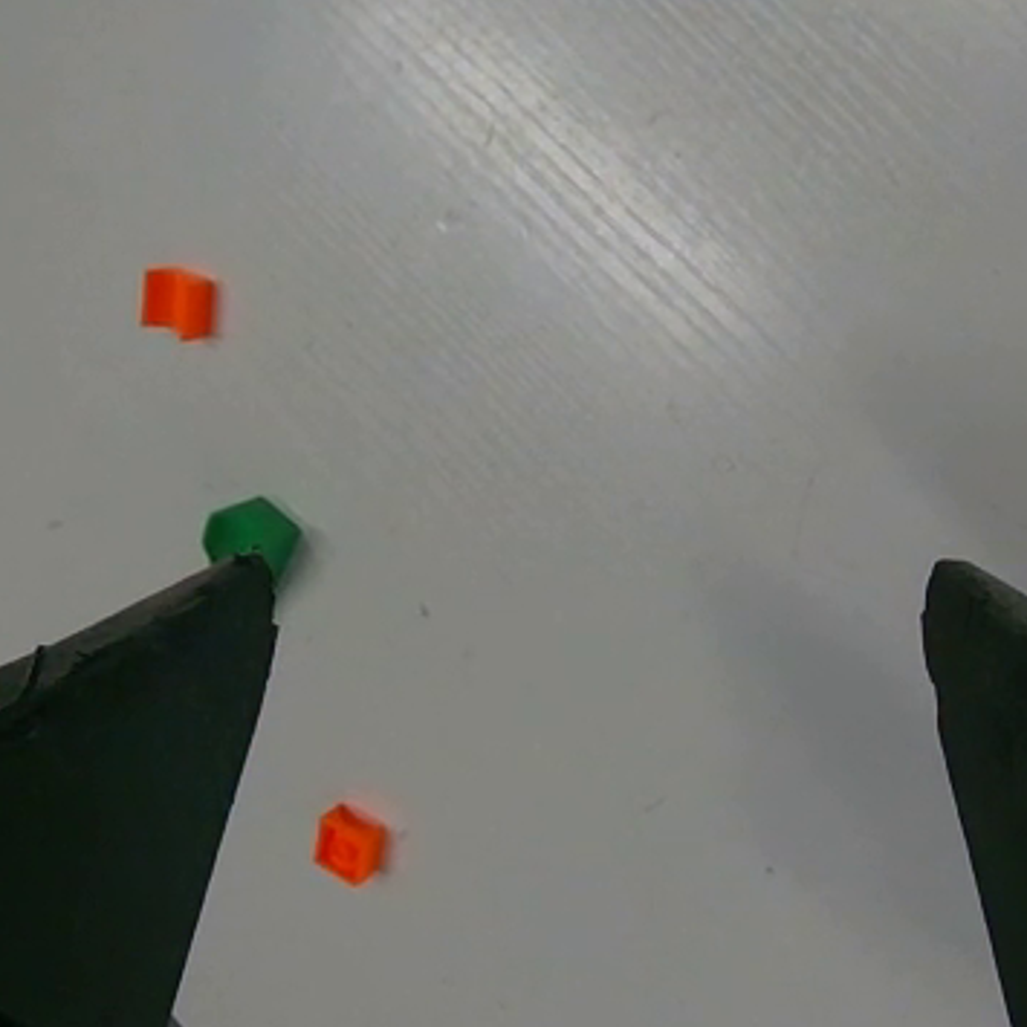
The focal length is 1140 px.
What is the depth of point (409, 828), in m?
0.312
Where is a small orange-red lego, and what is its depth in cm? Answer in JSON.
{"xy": [351, 840], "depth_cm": 31.4}
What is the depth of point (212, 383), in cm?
30.9
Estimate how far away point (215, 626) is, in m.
0.130
